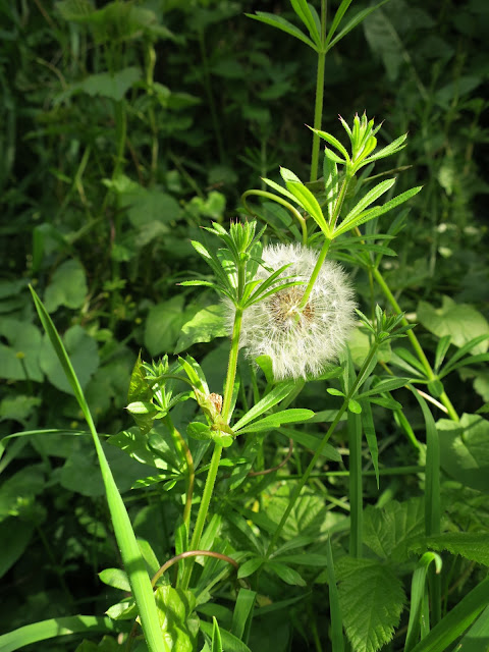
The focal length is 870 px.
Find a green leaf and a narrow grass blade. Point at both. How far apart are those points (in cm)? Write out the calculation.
Green leaf: at (377, 211), depth ≈ 26.8 cm
Narrow grass blade: at (432, 500), depth ≈ 32.0 cm
Offset across the image ≈ 10.3 cm
Depth offset = 32.0 − 26.8 = 5.2 cm
Distance = √(offset across the image² + depth offset²) = √(10.3² + 5.2²) = 11.5 cm
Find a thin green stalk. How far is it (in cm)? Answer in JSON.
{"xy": [216, 448], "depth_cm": 27.1}
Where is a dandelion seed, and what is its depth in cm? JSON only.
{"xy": [294, 323], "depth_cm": 28.9}
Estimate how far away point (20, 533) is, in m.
0.424
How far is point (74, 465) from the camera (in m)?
0.403
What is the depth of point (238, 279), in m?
0.264
